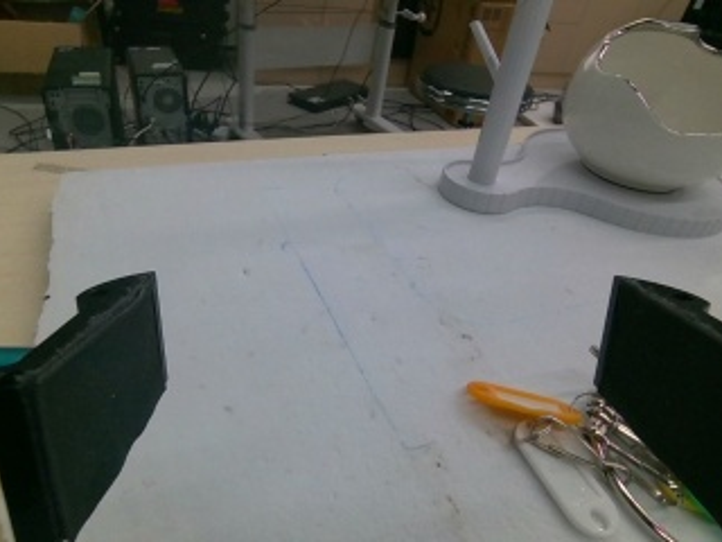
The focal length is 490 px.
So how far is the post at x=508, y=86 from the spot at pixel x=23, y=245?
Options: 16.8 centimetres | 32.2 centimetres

32.2 centimetres

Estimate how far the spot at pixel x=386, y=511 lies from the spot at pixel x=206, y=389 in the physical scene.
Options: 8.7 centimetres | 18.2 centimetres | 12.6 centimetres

8.7 centimetres

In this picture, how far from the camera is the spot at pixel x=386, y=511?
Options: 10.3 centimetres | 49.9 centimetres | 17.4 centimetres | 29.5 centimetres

17.4 centimetres

